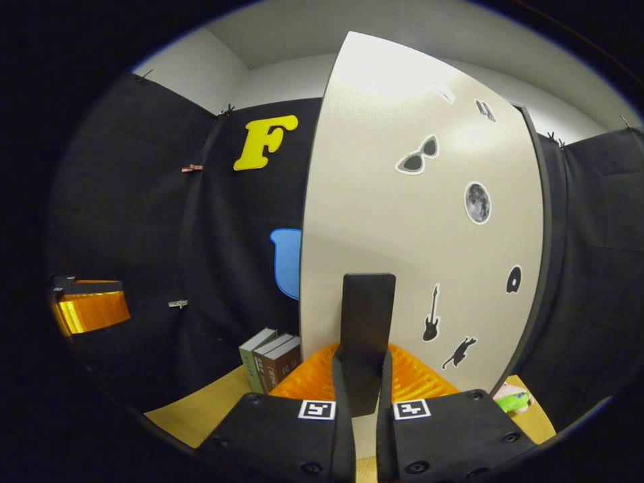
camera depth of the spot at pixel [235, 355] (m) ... 0.82
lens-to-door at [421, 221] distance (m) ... 0.15
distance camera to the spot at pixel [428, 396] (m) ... 0.06
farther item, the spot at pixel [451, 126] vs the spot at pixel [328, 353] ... spot at pixel [451, 126]
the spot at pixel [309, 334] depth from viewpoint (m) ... 0.14
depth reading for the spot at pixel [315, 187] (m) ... 0.14
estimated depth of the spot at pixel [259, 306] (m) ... 0.78
